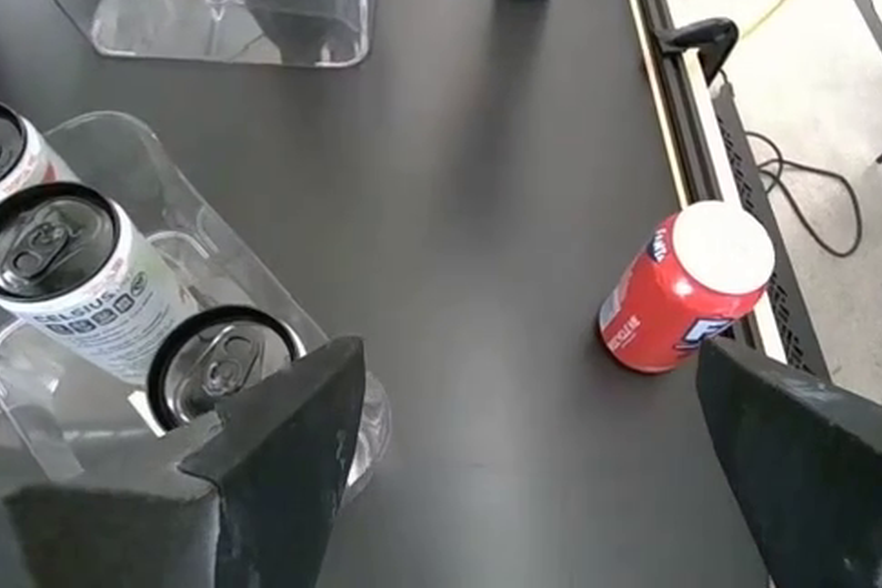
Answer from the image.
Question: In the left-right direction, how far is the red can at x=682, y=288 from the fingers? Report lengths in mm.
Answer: right by 97

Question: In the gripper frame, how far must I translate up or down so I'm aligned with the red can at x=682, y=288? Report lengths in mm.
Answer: down by 63

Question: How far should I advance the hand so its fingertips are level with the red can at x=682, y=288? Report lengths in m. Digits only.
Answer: 0.183

